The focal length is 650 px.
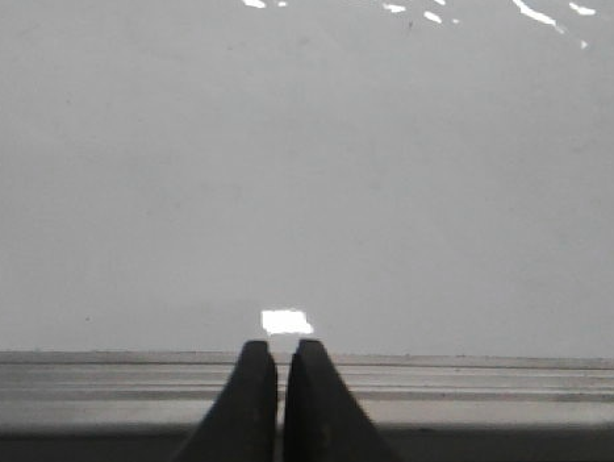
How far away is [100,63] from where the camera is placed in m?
0.164

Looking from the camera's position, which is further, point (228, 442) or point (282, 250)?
point (282, 250)

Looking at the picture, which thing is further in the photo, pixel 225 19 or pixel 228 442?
pixel 225 19

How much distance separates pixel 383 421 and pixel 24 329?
0.090 meters

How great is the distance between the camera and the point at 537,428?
6.78 inches

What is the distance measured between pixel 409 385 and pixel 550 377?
4.1 centimetres

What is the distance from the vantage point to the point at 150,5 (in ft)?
0.550

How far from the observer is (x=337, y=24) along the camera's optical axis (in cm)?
17.8

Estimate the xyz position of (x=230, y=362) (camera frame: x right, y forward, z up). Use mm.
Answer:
(-19, 165, -33)

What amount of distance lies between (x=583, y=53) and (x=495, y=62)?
2.8 cm

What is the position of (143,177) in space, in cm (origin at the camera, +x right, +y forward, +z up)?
(-4.2, 16.5, 1.4)

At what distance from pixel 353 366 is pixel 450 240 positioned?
0.044m

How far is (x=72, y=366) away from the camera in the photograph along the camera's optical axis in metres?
0.155

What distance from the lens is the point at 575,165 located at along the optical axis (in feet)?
0.619

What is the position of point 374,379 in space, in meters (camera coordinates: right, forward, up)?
(0.017, 0.169, -0.038)

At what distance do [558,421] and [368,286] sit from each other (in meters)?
0.059

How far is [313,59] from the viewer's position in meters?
0.176

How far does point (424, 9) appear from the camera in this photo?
183 millimetres

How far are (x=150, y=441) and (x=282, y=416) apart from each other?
0.055m

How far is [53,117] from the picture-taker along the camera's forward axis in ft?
0.529
